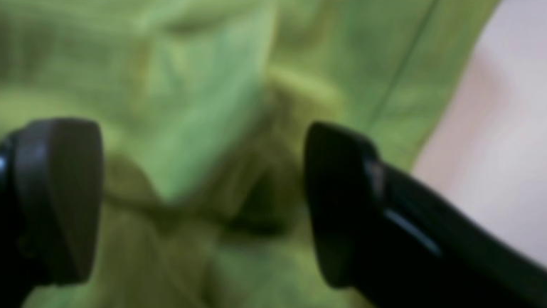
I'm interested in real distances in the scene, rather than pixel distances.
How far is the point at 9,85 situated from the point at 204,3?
6.5cm

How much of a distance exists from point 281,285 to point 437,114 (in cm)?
7.6

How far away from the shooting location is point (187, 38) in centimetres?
11.8

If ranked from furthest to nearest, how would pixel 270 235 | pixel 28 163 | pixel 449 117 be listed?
pixel 449 117 > pixel 270 235 > pixel 28 163

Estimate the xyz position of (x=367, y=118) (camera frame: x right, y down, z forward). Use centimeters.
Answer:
(2.9, -1.1, 13.2)

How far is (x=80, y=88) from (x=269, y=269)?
3.09 inches

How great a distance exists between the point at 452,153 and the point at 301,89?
66mm

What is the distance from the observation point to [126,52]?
0.113m

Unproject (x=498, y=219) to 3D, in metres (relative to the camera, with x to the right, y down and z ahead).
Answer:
(0.081, 0.025, 0.158)

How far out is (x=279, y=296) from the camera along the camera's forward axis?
11.1cm

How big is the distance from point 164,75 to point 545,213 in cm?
14.9

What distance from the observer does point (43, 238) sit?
0.232 ft

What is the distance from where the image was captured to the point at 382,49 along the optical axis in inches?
5.18

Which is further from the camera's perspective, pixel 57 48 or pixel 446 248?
pixel 57 48

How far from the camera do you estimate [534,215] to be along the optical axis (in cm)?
16.3

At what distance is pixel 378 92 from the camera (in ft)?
0.433

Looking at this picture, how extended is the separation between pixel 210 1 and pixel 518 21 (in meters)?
0.128

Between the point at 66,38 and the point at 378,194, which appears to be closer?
the point at 378,194

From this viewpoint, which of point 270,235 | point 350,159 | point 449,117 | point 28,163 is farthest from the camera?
point 449,117

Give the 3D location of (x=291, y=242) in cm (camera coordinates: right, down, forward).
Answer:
(0.5, 2.6, 11.6)

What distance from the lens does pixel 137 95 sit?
0.114 m

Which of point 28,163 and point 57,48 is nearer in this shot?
point 28,163

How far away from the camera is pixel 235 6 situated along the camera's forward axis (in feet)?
0.412
